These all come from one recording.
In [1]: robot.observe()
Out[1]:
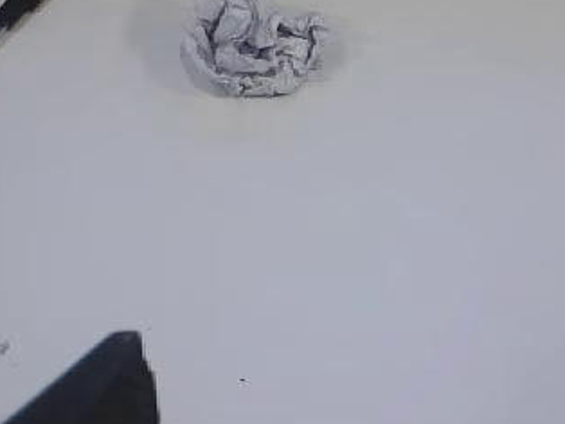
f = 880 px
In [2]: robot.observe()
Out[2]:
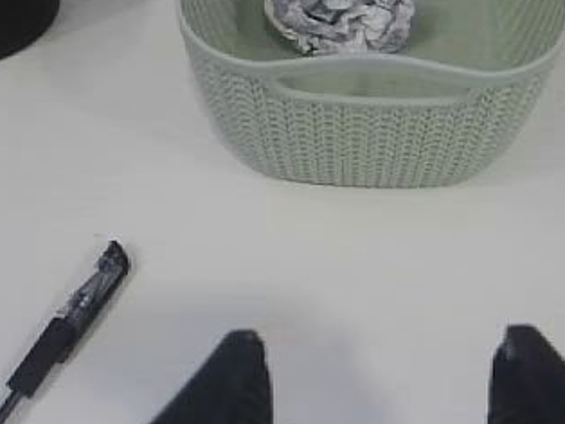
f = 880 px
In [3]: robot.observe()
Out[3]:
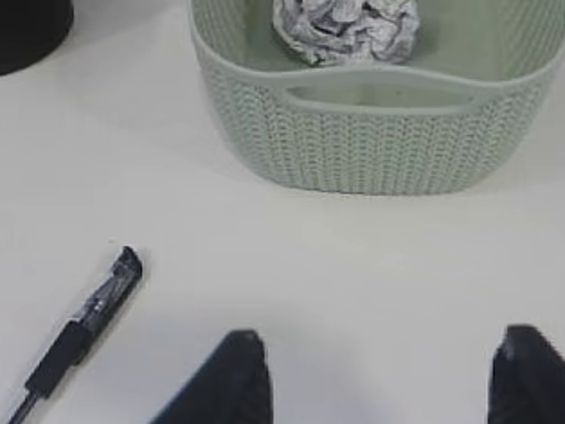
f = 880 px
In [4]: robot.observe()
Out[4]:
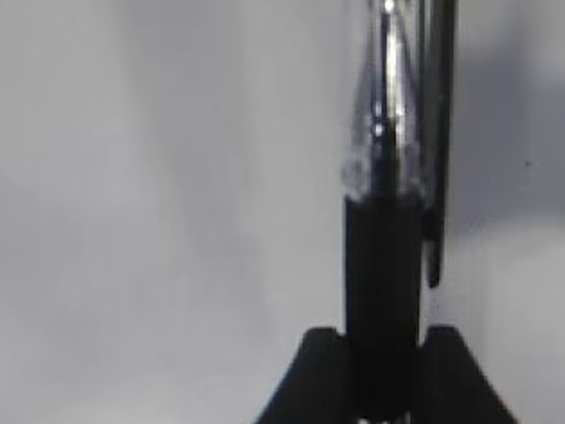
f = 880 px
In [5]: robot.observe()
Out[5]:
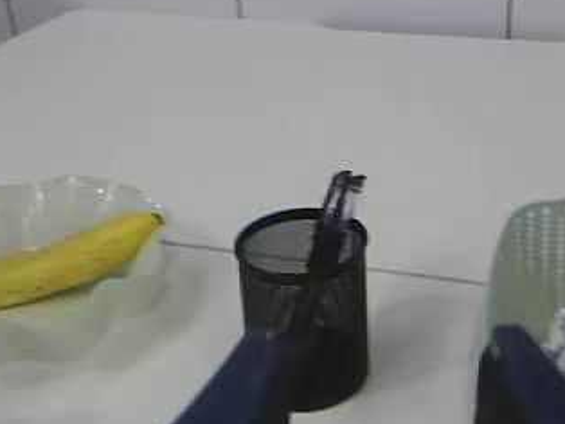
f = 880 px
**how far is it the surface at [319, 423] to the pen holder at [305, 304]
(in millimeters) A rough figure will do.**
About 83 mm

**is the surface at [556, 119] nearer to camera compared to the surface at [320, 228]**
No

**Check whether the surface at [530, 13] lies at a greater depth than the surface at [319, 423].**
Yes

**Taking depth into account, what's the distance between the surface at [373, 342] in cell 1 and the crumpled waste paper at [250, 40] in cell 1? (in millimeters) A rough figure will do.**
About 159 mm

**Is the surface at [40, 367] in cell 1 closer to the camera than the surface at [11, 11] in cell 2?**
Yes

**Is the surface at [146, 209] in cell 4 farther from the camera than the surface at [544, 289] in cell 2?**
No

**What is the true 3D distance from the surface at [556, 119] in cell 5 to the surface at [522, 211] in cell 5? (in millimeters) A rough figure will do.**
About 366 mm

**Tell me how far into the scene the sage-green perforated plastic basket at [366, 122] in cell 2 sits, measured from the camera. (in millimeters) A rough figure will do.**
About 328 mm

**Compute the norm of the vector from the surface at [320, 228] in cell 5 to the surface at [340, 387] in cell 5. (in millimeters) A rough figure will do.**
About 100 mm

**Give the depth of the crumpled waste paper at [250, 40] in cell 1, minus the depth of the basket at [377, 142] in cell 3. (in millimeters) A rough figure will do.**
81 mm

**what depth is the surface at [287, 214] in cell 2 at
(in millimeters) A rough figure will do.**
About 384 mm

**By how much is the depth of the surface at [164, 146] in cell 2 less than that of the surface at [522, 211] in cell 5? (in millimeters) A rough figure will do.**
167 mm

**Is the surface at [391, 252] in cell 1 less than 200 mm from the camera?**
No

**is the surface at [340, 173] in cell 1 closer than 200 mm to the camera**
No

